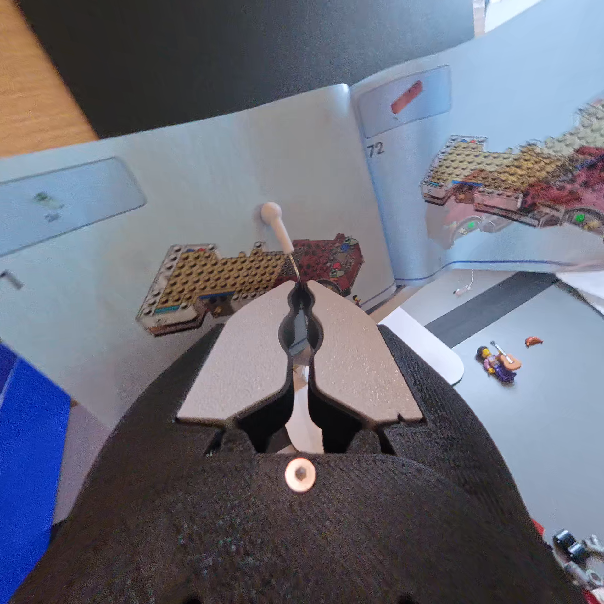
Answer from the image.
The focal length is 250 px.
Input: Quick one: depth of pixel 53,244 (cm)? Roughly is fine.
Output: approximately 8cm
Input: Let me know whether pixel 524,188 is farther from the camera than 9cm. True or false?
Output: true
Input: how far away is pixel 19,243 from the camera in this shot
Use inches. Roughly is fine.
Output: approximately 3in
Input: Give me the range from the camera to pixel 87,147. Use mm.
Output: approximately 86mm
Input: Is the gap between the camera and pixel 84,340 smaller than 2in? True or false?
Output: false
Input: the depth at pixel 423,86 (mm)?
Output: approximately 150mm
